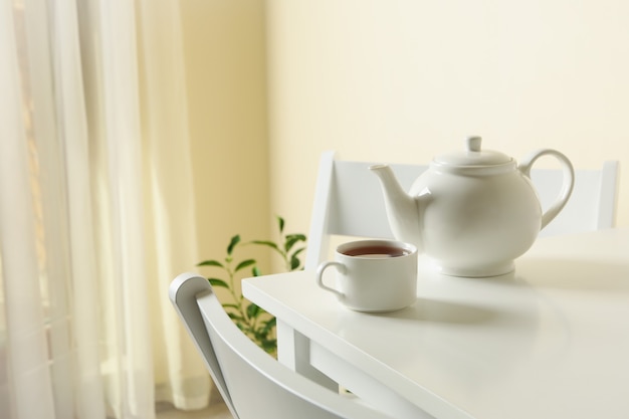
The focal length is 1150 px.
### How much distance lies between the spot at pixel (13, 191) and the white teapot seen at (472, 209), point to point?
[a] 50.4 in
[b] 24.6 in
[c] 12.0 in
[a]

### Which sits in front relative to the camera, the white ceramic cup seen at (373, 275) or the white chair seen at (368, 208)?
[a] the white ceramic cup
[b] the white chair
[a]

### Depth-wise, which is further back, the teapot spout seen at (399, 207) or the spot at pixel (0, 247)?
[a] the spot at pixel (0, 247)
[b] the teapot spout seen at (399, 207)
[a]

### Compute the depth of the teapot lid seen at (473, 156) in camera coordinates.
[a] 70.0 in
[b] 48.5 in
[b]

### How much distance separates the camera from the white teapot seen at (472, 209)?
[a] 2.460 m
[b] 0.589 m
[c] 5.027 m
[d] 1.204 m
[d]

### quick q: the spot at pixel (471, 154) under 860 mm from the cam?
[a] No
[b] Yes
[a]

